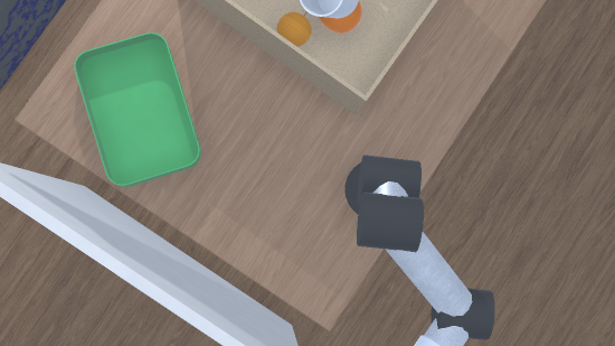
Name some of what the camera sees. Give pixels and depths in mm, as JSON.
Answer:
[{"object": "tray", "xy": [138, 110], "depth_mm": 1571}]

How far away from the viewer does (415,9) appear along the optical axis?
160.8 centimetres

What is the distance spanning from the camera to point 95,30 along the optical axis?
1.580 meters

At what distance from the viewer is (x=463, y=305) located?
1430 millimetres

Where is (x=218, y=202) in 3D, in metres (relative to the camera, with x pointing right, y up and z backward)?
(-0.158, -0.052, -1.569)

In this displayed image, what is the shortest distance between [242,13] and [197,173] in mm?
307

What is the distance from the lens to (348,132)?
62.57 inches

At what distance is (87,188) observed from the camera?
2436 mm

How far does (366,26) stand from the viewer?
1602 mm

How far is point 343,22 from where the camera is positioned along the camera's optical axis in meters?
1.530

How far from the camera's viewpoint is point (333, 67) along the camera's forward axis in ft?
5.228

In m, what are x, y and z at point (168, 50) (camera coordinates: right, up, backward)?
(-0.243, 0.213, -1.539)
